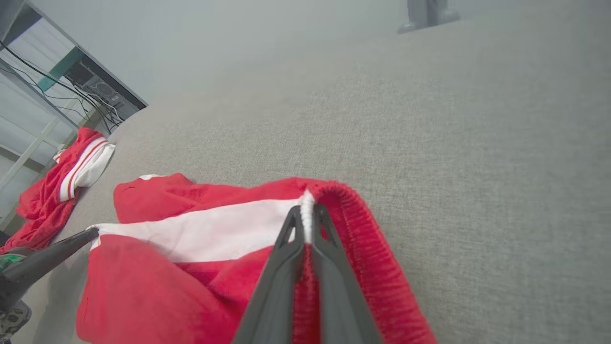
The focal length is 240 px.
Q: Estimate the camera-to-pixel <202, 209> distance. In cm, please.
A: Approximately 17.7 cm.
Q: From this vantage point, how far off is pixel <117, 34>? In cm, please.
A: Approximately 65.8 cm.
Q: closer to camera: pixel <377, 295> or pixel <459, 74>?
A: Pixel <377, 295>.
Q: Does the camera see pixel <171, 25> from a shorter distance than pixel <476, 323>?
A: No.
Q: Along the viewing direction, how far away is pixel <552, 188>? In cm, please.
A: Approximately 10.8 cm.
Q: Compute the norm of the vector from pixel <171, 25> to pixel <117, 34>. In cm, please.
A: Approximately 20.6 cm.
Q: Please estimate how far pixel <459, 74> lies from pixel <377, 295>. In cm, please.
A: Approximately 17.2 cm.
